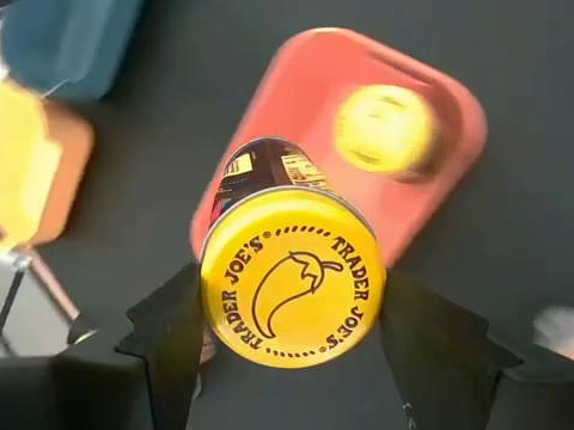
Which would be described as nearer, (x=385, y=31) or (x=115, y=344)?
(x=115, y=344)

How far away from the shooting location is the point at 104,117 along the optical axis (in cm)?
48.4

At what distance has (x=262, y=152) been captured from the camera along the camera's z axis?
15.0 cm

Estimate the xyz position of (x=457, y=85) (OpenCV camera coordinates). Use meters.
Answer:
(0.098, -0.075, 0.229)

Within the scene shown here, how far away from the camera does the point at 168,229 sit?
439 millimetres

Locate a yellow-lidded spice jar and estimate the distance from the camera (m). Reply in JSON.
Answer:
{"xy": [288, 281], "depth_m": 0.097}

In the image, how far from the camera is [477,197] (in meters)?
0.297

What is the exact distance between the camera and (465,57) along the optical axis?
299mm

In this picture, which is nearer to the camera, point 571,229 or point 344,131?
point 344,131

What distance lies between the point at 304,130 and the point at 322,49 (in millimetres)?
78

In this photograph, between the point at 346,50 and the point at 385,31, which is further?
the point at 385,31

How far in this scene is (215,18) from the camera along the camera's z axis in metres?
0.402

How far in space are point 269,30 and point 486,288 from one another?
0.971 feet

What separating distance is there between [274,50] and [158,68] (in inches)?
6.04

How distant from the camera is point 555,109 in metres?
0.275

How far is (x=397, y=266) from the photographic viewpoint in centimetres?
32.4

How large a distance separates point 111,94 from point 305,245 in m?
0.473

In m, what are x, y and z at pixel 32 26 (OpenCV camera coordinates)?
(-0.319, -0.237, 0.462)
